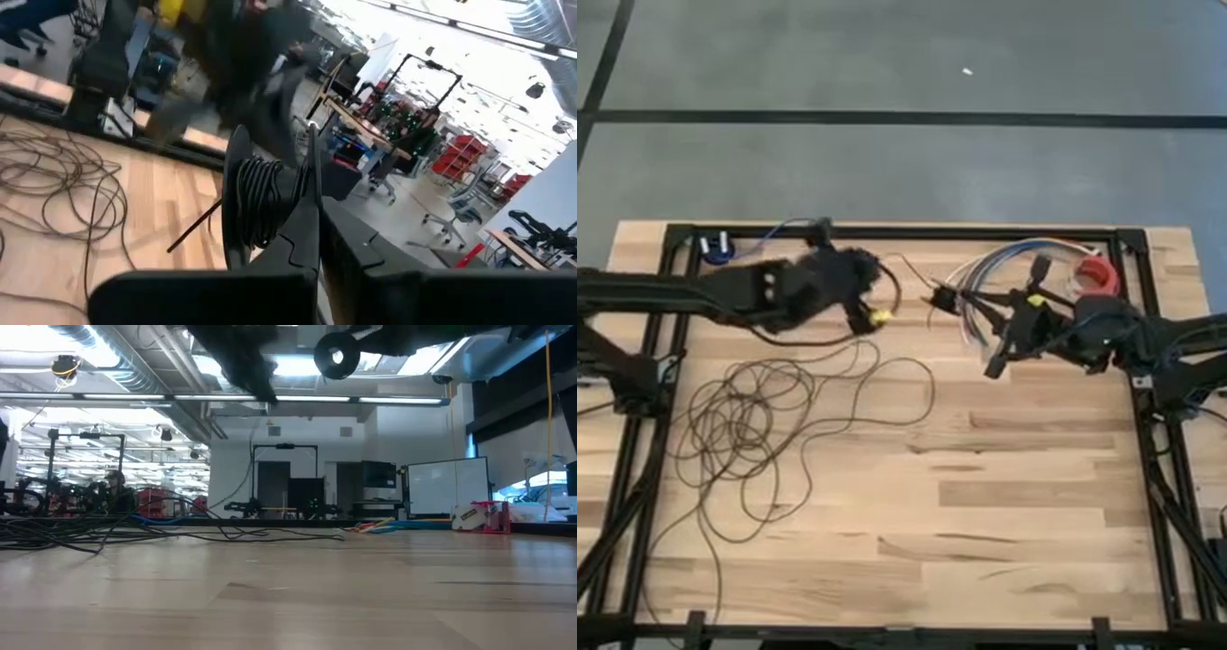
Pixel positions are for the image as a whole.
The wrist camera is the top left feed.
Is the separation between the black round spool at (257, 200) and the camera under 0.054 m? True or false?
False
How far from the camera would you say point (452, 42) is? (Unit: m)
4.587 m
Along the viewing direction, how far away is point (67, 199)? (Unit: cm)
40.7 cm
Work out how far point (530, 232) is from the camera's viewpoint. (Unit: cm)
260.1 cm
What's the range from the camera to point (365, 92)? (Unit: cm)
370.8 cm
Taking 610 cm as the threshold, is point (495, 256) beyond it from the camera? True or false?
False
